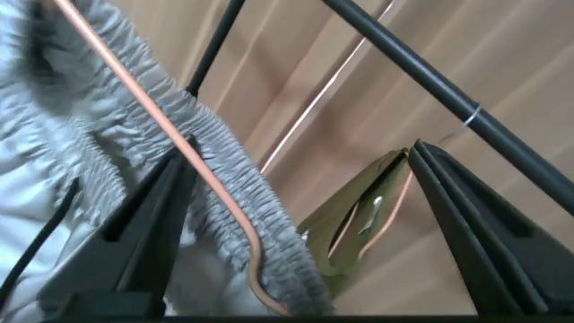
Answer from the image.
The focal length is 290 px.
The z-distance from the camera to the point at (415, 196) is 0.587 m.
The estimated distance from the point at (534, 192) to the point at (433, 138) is 0.178 m.
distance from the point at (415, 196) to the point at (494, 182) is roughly 0.139 m
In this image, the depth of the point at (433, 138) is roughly 0.521 m.
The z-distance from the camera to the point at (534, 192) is 0.467 m.
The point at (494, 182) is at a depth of 0.492 m.
